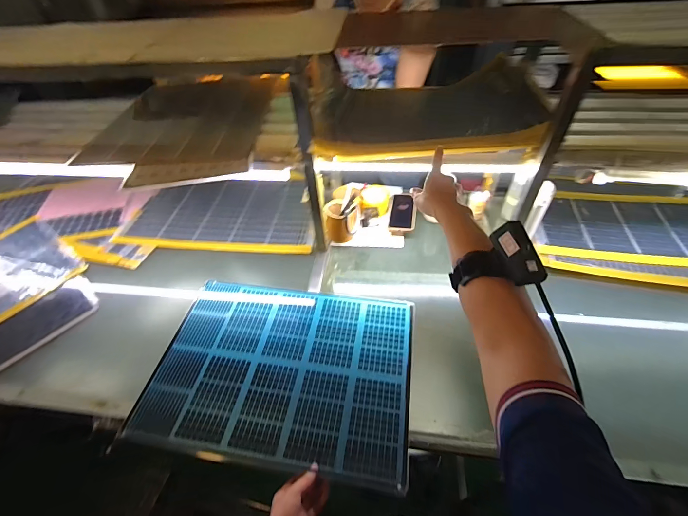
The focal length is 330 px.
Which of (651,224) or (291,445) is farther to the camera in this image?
(651,224)

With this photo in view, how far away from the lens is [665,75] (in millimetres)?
1686

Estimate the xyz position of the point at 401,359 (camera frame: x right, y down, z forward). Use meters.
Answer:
(0.128, 0.226, 0.721)

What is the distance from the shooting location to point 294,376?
0.712 metres

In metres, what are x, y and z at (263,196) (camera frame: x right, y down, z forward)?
(-0.285, -0.216, 1.153)

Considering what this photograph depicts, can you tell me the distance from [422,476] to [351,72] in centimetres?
124.1

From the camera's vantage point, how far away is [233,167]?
2.267 ft

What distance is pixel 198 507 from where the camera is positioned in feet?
3.894

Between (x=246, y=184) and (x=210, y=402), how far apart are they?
77.7 centimetres

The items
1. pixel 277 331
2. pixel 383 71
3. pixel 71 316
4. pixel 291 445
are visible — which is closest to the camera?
pixel 291 445

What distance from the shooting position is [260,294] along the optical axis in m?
0.864

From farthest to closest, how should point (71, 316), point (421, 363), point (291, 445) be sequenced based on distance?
point (71, 316) → point (421, 363) → point (291, 445)

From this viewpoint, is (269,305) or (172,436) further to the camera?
(269,305)

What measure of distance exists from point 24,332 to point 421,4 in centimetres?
143.9

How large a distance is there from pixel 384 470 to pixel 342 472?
0.252 ft

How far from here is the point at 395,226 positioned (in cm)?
98.6

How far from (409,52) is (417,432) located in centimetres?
120.3

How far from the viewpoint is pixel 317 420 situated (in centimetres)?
64.7

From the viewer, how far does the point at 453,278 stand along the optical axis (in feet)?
1.352

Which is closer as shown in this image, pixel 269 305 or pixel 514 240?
pixel 514 240

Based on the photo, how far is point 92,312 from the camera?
885 mm

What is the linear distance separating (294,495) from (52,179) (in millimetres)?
1537

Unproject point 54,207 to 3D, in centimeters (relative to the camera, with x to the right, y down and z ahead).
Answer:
(-106.9, -18.6, 120.2)
